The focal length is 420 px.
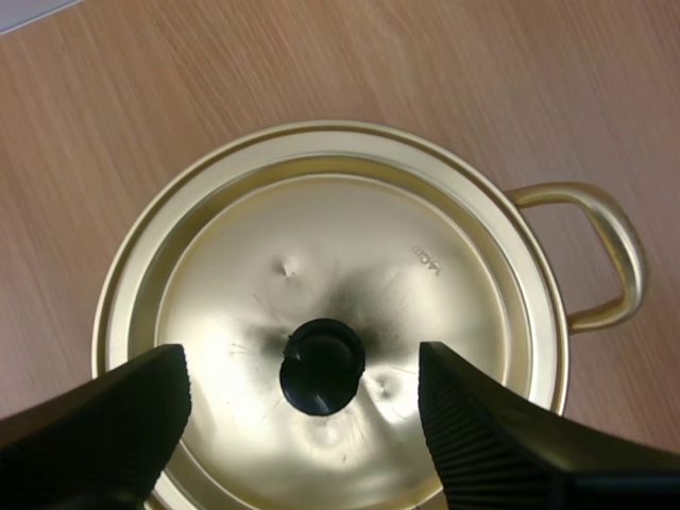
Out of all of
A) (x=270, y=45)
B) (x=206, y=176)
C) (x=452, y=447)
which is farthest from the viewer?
(x=270, y=45)

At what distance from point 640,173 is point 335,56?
172 mm

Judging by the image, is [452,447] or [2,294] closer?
[452,447]

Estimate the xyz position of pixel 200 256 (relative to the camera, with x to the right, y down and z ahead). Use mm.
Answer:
(-57, 1, 160)

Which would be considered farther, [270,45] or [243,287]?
[270,45]

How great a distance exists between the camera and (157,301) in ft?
0.520

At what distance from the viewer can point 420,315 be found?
0.153 meters

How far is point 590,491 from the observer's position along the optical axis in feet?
0.158

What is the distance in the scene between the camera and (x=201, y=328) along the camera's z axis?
158 millimetres

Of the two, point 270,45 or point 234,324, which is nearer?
point 234,324

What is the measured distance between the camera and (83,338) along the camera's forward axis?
0.221 meters

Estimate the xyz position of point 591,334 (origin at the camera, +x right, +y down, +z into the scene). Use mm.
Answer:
(129, 43, 217)

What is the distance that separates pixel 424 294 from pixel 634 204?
0.473ft

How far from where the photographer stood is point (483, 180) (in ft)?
0.490

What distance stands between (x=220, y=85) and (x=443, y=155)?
132 millimetres

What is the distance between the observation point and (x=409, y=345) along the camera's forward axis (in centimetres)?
15.3

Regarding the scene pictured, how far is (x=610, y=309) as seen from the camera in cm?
13.4

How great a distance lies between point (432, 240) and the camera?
0.506ft

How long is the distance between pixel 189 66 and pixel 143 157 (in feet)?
0.177

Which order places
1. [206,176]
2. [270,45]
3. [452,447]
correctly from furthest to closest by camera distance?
[270,45] → [206,176] → [452,447]

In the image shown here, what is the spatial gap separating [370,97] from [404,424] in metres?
0.159

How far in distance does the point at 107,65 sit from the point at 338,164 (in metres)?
0.153

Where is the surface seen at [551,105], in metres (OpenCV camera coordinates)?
(0.107, -0.078, 0.215)
